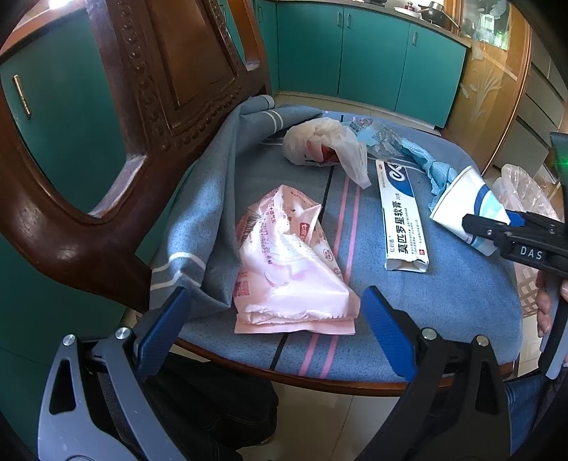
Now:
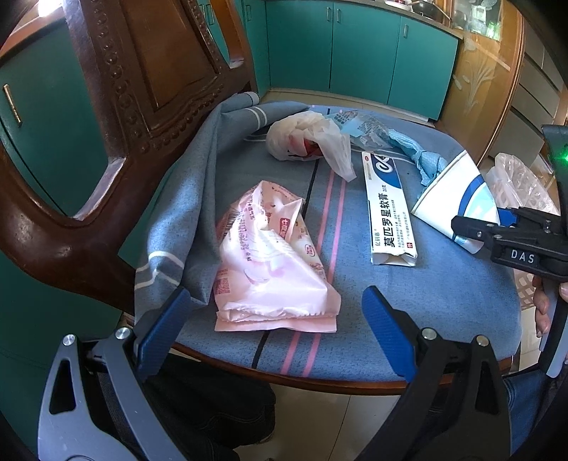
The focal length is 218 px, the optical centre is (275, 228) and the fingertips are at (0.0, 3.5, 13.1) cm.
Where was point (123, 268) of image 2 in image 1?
[139, 268]
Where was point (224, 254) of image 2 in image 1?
[245, 256]
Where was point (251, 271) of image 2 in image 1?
[272, 274]
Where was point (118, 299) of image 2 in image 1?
[132, 300]
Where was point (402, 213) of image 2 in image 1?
[414, 221]
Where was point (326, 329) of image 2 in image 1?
[345, 331]
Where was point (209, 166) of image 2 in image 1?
[229, 167]
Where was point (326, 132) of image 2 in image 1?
[343, 139]
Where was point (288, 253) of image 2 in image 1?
[311, 257]
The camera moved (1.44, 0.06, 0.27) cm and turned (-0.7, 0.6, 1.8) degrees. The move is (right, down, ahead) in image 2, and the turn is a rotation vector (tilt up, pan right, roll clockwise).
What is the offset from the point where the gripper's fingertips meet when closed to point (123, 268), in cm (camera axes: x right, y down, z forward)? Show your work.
Same point in image 1: (139, 268)
Lens distortion: too large to triangulate
Estimated depth ~ 13.3 cm
Right of the camera ~ -11.4 cm
Down from the camera ~ 3.0 cm
Offset = (right, down, depth) - fingertips = (-11.4, 3.0, 13.3) - (0.0, 3.5, 13.1) = (-11.4, -0.5, 0.2) cm
Would the fingertips close on that exact spot? no
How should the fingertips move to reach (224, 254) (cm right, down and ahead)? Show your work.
Same point in image 1: (245, 256)
Lens distortion: small
With the camera's turn undone = (245, 256) rotated by (0.7, -0.6, -1.8) degrees = (244, 254)
Shift in x = 244 - 224 = 20 px
Pixels from centre = 244 - 275 = -31 px
Depth = (focal length * move right - pixels from centre * move ahead) / shift = (218 * 1.44 - (-31) * 0.27) / 20 = (313.92 - (-8.37)) / 20 = 322.29 / 20 = 16.1 cm
Right of the camera = (x - centre x) * depth / focal length = (224 - 275) * 16.1 / 218 = -3.8 cm
Down from the camera = (y - centre y) * depth / focal length = (254 - 228) * 16.1 / 218 = 1.9 cm
Offset = (right, down, depth) - fingertips = (-3.8, 1.9, 16.1) - (0.0, 3.5, 13.1) = (-3.8, -1.6, 3.0) cm
Would the fingertips close on that exact spot? no
